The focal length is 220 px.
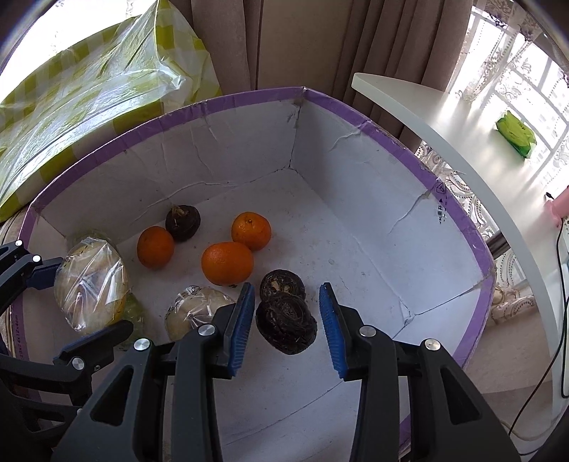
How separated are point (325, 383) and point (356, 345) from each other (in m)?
0.120

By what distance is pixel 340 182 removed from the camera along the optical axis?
22.2cm

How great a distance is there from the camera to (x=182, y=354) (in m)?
0.062

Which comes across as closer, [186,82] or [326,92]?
[186,82]

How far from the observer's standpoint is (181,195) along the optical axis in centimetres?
21.9

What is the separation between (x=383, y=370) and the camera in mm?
55

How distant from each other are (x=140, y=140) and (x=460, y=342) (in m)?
0.282

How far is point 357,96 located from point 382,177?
22.11 inches

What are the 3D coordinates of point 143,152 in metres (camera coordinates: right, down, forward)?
(-0.126, -0.073, 0.153)

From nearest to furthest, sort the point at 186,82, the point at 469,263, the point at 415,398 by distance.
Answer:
the point at 415,398
the point at 469,263
the point at 186,82

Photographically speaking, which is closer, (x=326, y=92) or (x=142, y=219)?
(x=142, y=219)

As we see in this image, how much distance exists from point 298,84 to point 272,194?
56.0cm

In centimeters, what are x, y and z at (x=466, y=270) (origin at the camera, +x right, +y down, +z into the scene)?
(13.6, 2.6, 12.4)

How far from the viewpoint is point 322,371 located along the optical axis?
0.163 meters

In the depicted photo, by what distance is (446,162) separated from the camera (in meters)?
0.165

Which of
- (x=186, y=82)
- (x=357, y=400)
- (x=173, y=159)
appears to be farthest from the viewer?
(x=186, y=82)

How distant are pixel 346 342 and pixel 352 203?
0.171 metres

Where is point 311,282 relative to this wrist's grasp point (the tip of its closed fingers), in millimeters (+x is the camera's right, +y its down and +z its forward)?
(23, 8, 77)

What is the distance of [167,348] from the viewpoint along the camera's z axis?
7.1 cm

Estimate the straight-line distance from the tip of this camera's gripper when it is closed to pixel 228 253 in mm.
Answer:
68

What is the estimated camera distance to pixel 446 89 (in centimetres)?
36.0

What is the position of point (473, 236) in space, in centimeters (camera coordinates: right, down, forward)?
(13.5, 0.1, 11.6)

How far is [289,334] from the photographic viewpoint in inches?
3.78

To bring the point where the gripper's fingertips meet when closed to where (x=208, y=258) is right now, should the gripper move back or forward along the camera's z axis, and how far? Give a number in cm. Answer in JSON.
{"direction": "forward", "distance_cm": 4.4}

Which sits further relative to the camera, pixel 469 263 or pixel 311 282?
pixel 311 282

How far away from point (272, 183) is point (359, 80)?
6.98 inches

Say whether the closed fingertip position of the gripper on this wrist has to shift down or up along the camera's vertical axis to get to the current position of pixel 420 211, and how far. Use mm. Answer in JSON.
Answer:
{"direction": "up", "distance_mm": 57}
